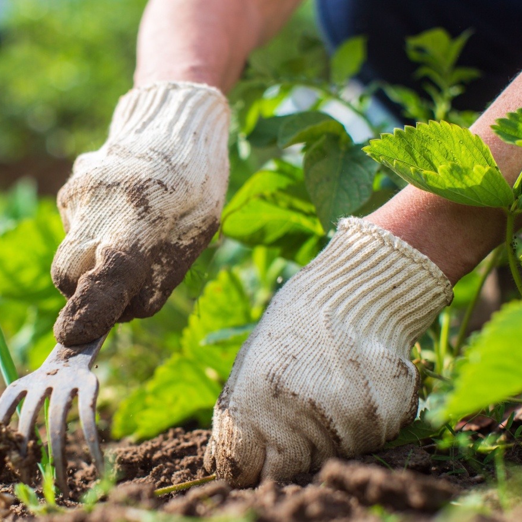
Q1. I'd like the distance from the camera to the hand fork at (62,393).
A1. 51.7 centimeters

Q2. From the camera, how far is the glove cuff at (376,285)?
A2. 56.5 centimeters

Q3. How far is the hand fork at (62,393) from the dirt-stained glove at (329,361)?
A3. 17.3 centimeters

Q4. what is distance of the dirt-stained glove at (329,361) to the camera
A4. 55.1 centimeters

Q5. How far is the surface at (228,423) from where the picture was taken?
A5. 55.3 centimeters

